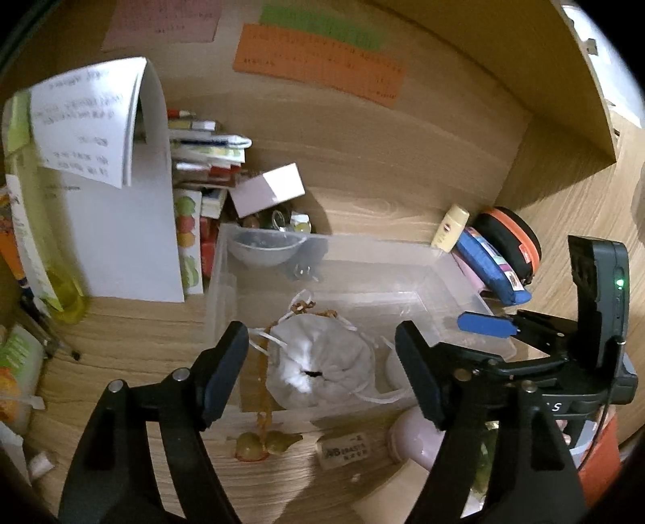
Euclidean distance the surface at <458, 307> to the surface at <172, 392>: 28 centimetres
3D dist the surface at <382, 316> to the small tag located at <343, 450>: 16 centimetres
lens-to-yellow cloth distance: not in frame
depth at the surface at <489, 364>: 12 centimetres
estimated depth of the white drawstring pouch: 13 centimetres
